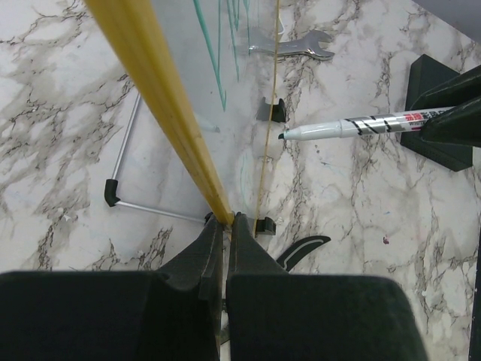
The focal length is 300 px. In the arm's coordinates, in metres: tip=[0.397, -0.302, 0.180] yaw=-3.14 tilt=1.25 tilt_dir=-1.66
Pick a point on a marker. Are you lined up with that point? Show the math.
Marker: pixel (411, 120)
Where the gripper would land if lowered straight down: (197, 258)
Offset right in the image ≈ 0.084 m
Offset up in the image ≈ 0.047 m
Image right, in the arm's axes = (cos(yaw), sin(yaw)) = (cos(-3.14), sin(-3.14)) = (-1.000, -0.002)
Image up, in the arm's axes = (-sin(yaw), cos(yaw)) = (0.002, -1.000)
Move = offset right * image right + offset up * image up = 0.084 * (-1.000, -0.002) + 0.047 * (0.002, -1.000) = (-0.084, -0.047) m
Goal = tip + move = (0.397, -0.302) + (-0.084, -0.047) = (0.313, -0.349) m
Length of the move = sqrt((-0.084)^2 + (-0.047)^2) = 0.096 m
Lined up (within 0.02 m)? 0.096 >= 0.02, so no
